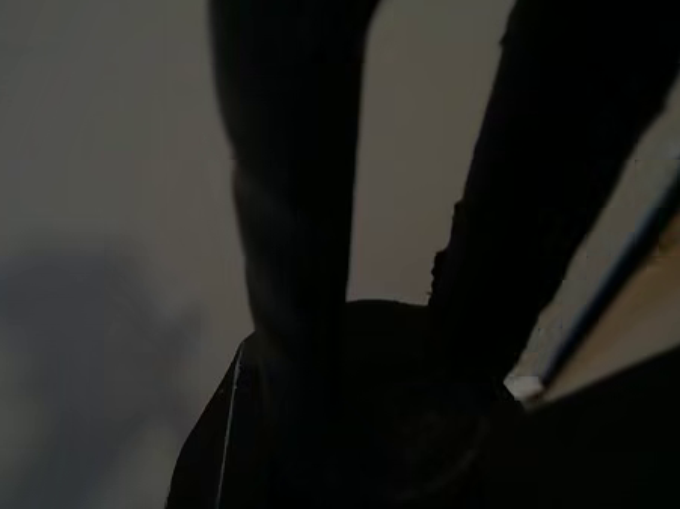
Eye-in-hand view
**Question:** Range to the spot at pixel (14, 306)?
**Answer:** 287 mm from the camera.

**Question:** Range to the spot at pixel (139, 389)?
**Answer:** 370 mm from the camera.

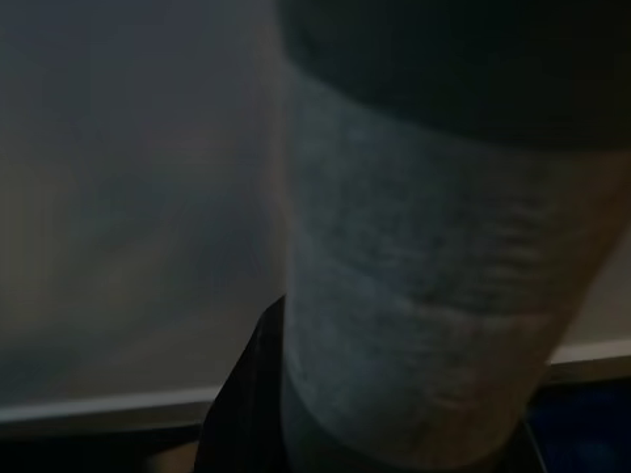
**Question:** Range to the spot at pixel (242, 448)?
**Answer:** 62 mm from the camera.

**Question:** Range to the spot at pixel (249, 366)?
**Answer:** 73 mm from the camera.

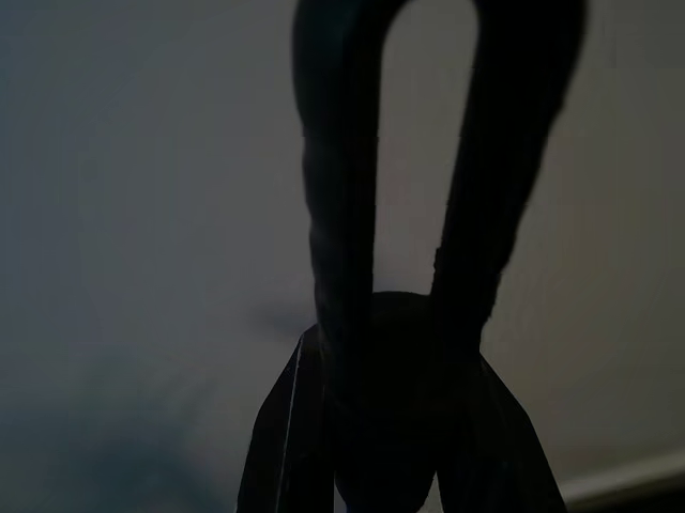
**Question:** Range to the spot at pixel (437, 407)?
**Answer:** 72 mm from the camera.

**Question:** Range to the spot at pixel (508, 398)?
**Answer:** 76 mm from the camera.

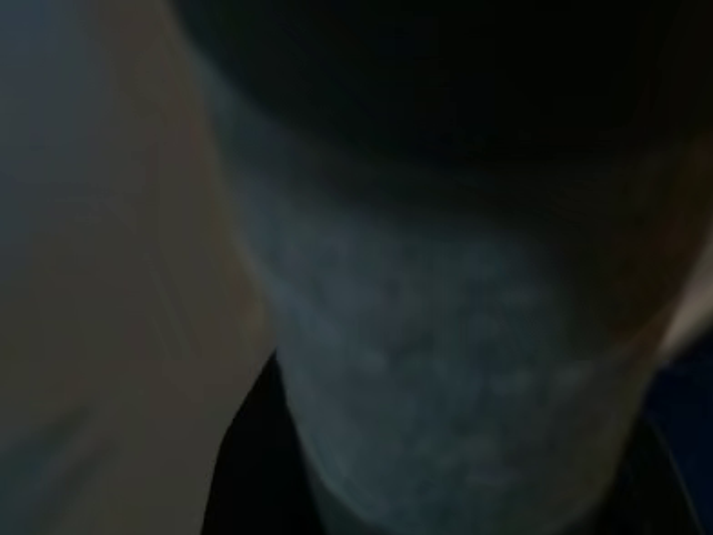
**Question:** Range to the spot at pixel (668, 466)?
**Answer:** 67 mm from the camera.

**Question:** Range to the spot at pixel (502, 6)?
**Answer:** 38 mm from the camera.

